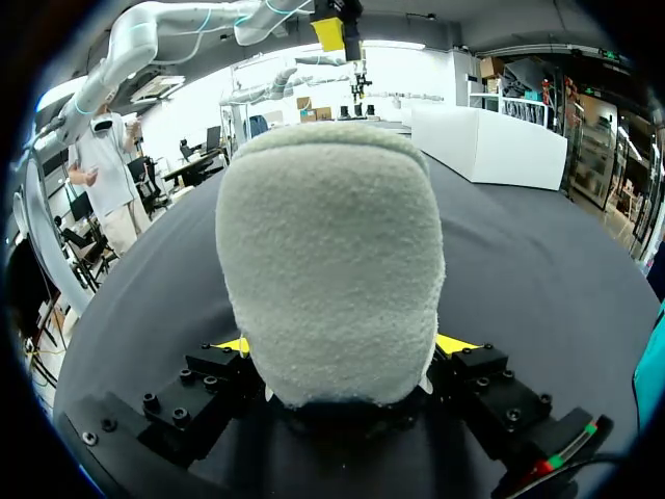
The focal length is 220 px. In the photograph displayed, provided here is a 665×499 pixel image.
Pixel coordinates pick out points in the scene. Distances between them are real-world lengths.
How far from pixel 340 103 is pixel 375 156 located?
4.316 m

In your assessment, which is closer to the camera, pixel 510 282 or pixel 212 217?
pixel 510 282

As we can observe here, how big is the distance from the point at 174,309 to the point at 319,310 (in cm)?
18.5

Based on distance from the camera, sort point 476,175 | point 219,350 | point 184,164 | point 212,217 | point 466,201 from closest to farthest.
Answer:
point 219,350, point 466,201, point 212,217, point 476,175, point 184,164

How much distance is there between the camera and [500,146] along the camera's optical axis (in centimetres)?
28.8

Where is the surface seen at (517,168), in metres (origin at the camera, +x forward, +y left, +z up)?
(0.313, -0.339, 0.174)

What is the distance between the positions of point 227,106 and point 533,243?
2123 mm

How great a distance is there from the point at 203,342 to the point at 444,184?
385 millimetres

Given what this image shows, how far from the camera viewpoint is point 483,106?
307.9cm

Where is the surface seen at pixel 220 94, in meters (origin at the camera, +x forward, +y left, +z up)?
(1.216, 1.070, 1.359)

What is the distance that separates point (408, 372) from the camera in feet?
0.214

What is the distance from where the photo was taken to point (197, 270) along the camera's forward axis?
193 mm

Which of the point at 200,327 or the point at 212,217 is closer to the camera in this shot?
the point at 200,327

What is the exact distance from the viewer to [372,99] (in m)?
3.061

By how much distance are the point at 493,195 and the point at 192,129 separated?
5324 mm

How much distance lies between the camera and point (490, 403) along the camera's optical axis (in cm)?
4.5

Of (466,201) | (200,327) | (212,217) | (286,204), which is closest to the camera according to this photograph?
(286,204)

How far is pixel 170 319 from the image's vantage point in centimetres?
14.1

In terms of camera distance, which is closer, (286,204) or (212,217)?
(286,204)

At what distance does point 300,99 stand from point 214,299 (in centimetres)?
433.4

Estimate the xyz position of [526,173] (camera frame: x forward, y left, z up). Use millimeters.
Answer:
(316, -370, 172)

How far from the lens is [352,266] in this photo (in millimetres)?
51

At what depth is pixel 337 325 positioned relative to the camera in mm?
55
